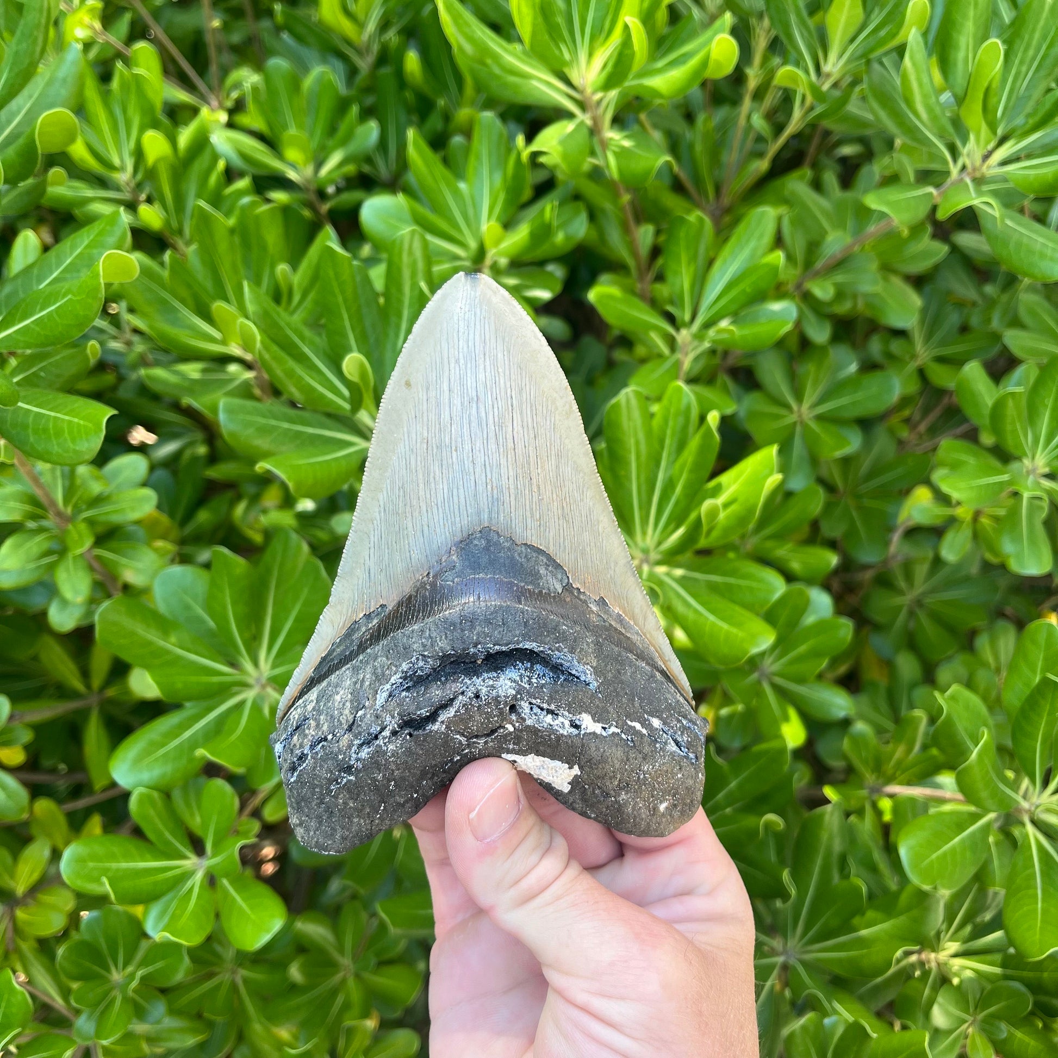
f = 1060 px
Is the breadth of the green leaf at [294, 445] smaller than 4 cm? Write 1 for yes and 0 for no.
Answer: 1
Tell me which of the beige tooth crown at [479, 468] and the green leaf at [294, 445] is more distant from the lens.
Answer: the green leaf
How far is the plant stem at [623, 197] from where the picture was taken in centimetres? Roughly is fine.
Answer: ~38 cm
